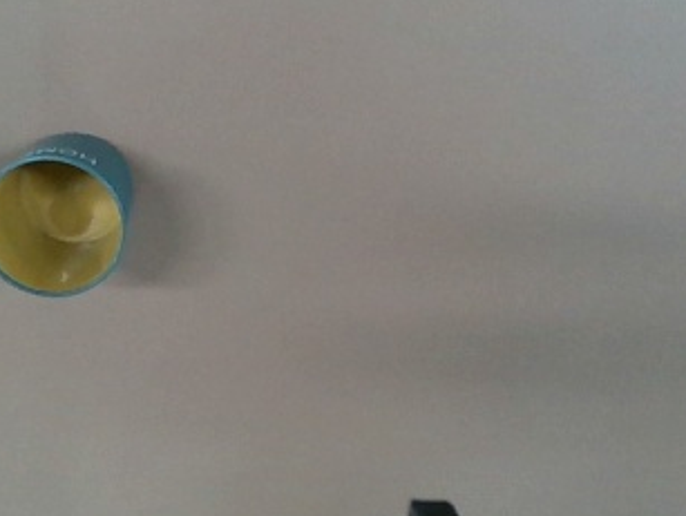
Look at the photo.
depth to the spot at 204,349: 0.597 meters.
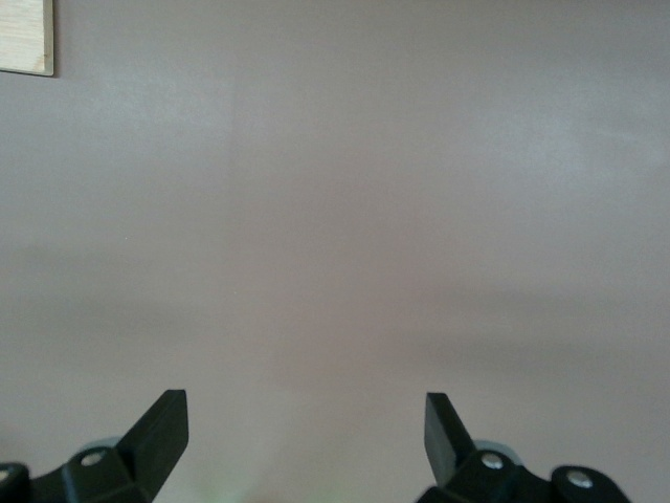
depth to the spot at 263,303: 0.581 meters.
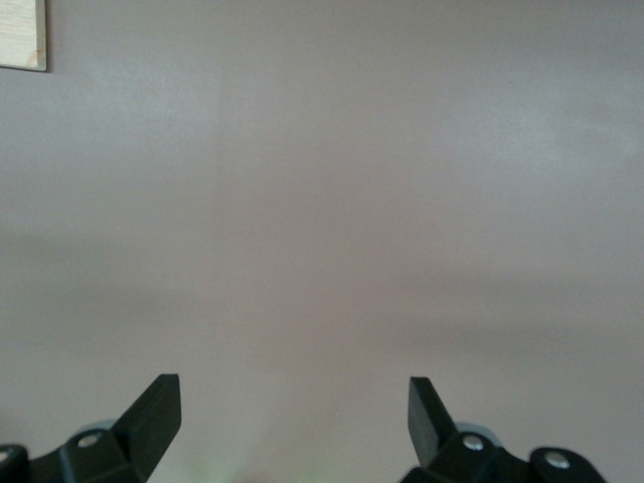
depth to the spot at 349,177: 0.546 meters.
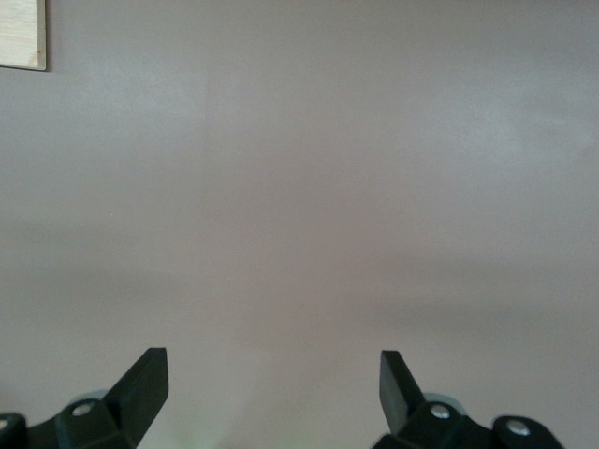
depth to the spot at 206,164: 0.551 meters.
